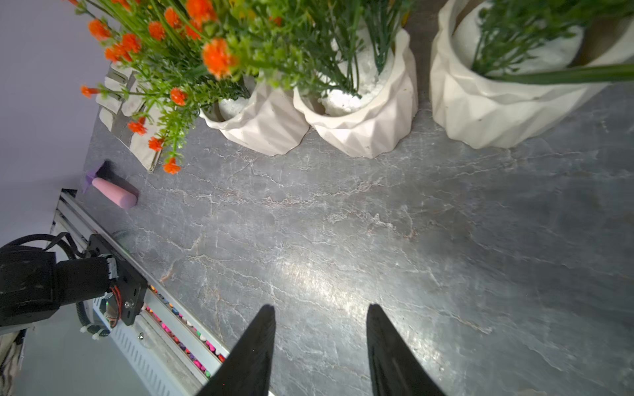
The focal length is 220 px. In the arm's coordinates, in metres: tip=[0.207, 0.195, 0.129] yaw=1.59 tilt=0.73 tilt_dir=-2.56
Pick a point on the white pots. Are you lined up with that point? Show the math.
White pots: at (367, 120)
Going straight down, the gripper lands at: (376, 270)
Offset right in the picture ≈ 0.011 m (as if seen from straight overhead; perspective puts the point's pixel left of the landing spot)
Offset up in the picture ≈ 0.101 m
Picture right, in the arm's axes = (cos(yaw), sin(yaw)) = (cos(1.59), sin(1.59)) = (-0.019, 1.000)
Picture up, in the arm's axes = (-sin(yaw), cos(yaw)) = (-1.000, -0.019)
Move = offset right × picture right + offset up × picture up = 0.011 × (-0.019, 1.000) + 0.101 × (-1.000, -0.019) = (-0.101, 0.009) m
Goal = tip + move = (0.207, 0.195) + (-0.101, 0.009) = (0.106, 0.204) m
Distance to move = √((-0.101)² + 0.009²) = 0.101 m
Lined up (within 0.02 m)? 0.101 ≥ 0.02, so no
